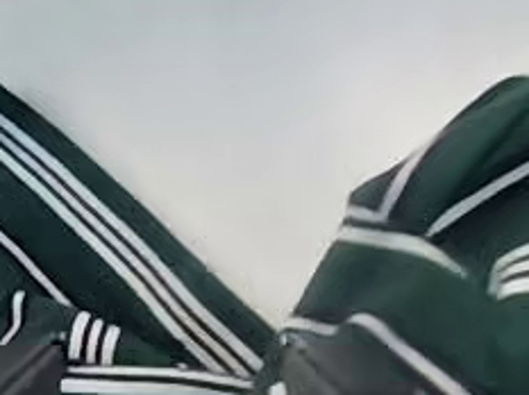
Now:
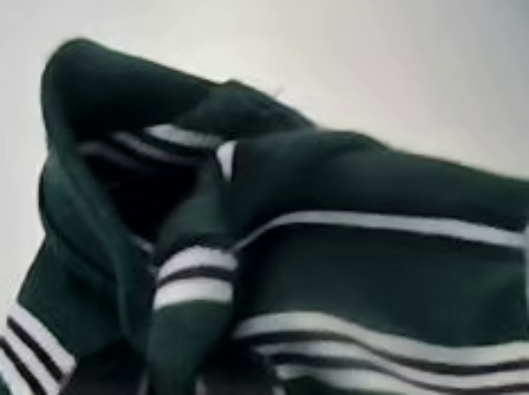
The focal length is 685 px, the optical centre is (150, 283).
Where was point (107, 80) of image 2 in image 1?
moved
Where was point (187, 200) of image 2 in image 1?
moved
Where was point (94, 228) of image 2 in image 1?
moved
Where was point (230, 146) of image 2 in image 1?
moved
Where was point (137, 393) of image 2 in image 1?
on the gripper
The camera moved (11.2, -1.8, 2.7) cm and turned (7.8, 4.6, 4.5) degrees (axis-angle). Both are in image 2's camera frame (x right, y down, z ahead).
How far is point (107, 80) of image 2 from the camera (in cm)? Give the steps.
Same point in image 1: it moved, so can't triangulate
Depth by eye ~ 9.8 cm
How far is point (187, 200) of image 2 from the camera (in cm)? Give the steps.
Same point in image 1: it moved, so can't triangulate
Depth by eye ~ 9.6 cm
